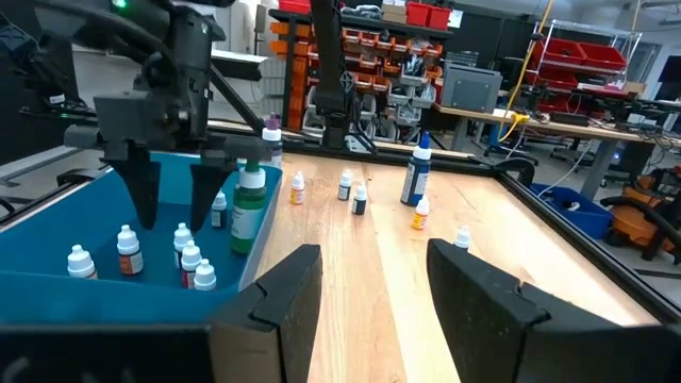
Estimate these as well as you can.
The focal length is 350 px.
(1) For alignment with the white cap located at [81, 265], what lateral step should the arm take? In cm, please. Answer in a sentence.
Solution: The left/right displacement of the white cap located at [81, 265] relative to the tool tip is 21.6 cm left.
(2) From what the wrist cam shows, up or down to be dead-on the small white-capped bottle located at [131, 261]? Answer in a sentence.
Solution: Pointing the TCP at the small white-capped bottle located at [131, 261] means moving it in the image down.
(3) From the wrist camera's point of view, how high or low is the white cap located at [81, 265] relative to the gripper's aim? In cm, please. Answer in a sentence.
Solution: In the gripper frame, the vertical correction needed to align with the white cap located at [81, 265] is 9.1 cm down.
